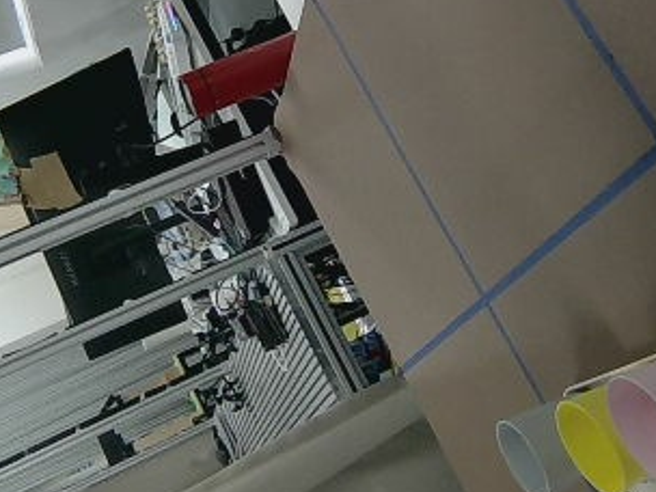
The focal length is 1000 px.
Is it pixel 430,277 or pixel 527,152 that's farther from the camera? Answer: Pixel 430,277.
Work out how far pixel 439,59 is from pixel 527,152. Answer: Roughly 0.131 m.
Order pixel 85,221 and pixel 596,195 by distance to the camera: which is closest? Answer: Pixel 596,195.
